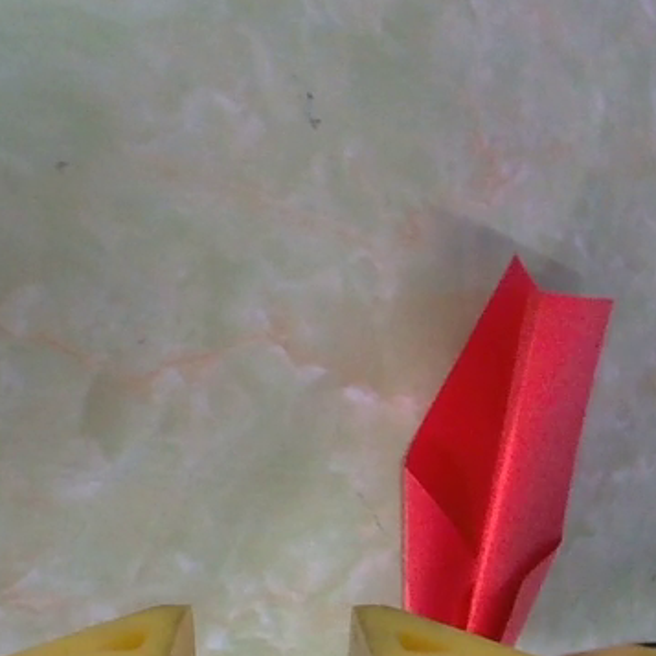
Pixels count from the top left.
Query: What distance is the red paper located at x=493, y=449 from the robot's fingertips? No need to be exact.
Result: 0.16 metres.
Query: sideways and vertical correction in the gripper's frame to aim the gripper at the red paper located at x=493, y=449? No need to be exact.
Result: Right: 0.07 metres / down: 0.06 metres.
